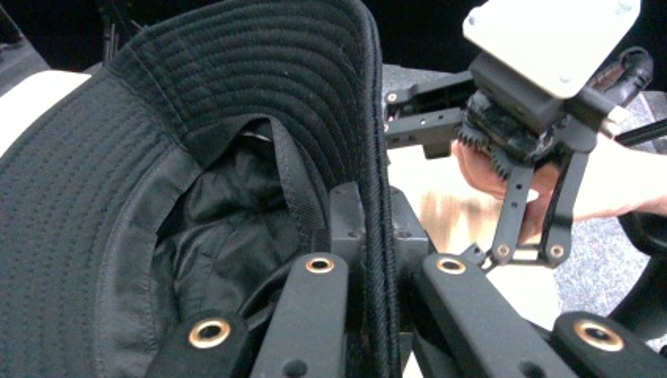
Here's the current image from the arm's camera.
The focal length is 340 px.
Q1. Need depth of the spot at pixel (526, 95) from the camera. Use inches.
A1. That's 6.0 inches.

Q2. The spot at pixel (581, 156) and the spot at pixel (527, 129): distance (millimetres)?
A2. 28 millimetres

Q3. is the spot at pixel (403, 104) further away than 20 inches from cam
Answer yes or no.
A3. No

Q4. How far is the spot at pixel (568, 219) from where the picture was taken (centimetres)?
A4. About 15.8 centimetres from the camera.

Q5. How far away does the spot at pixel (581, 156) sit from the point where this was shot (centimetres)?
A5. Around 16.6 centimetres.

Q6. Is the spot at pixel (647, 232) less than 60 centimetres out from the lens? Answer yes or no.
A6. Yes

